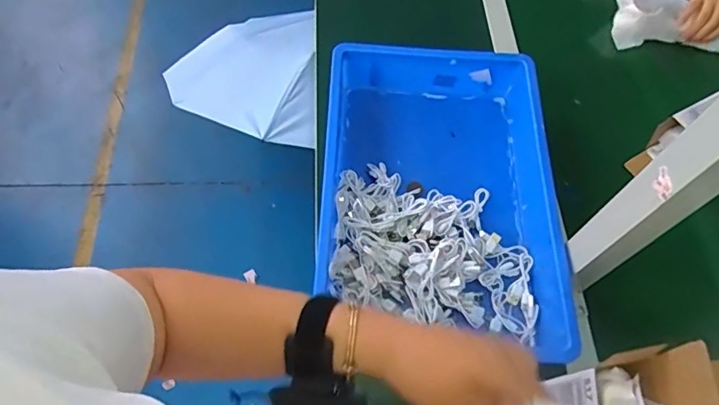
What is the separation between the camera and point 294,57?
1.027 m

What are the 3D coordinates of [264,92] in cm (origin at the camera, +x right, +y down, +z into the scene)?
(-18.9, -21.7, 100.0)

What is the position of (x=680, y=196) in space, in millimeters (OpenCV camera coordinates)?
(269, -5, 425)

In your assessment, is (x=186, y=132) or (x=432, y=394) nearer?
(x=432, y=394)

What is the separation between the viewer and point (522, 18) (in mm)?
1091

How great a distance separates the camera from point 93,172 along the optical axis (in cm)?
160.6

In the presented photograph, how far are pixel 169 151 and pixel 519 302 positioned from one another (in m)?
1.371

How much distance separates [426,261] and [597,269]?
0.630ft

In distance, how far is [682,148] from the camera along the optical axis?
1.330ft

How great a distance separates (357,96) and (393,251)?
0.920 feet

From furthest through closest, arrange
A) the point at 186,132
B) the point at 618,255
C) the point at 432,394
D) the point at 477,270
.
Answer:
the point at 186,132 > the point at 477,270 > the point at 618,255 > the point at 432,394

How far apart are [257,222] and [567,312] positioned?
3.982ft

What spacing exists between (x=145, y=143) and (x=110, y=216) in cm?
27.3

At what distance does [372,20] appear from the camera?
6.007ft

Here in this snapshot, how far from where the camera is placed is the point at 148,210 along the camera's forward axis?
1720mm

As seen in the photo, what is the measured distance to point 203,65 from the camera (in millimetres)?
1124

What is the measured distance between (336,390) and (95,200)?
4.933ft

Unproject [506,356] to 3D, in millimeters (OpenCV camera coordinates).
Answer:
(103, 107, 354)

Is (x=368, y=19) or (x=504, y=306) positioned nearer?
(x=504, y=306)

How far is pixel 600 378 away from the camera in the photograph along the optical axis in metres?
0.446

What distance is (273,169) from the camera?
1.533 m

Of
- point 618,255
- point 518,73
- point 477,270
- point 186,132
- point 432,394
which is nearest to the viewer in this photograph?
point 432,394

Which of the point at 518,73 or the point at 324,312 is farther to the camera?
the point at 518,73
